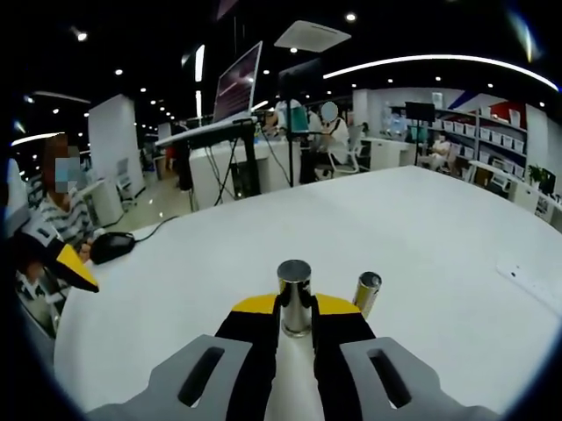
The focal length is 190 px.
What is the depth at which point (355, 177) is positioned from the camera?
518 mm

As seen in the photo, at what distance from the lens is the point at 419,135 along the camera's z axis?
9.126 ft

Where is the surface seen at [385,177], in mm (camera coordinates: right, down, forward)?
(292, -111, 516)

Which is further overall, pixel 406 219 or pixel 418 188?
pixel 418 188

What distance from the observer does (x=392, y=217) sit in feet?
0.94

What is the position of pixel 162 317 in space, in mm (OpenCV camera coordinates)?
(-120, 98, 123)

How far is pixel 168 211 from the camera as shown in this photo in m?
2.24

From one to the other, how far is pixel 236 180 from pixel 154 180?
3902 millimetres

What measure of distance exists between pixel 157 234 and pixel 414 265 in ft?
1.28

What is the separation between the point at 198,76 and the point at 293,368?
15.923ft

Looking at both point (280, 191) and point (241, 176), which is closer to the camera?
point (280, 191)

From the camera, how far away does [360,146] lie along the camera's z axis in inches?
124.36

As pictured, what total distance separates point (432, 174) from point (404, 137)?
3715 mm

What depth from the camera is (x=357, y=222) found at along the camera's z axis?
27.7 centimetres

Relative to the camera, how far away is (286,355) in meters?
0.10

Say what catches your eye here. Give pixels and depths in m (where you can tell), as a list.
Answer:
- white table [421, 229]: 0.241 m
- power strip [527, 279]
- upright pin [295, 274]: 0.103 m

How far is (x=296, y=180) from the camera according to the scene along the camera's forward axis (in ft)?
6.63

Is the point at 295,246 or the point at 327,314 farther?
the point at 295,246
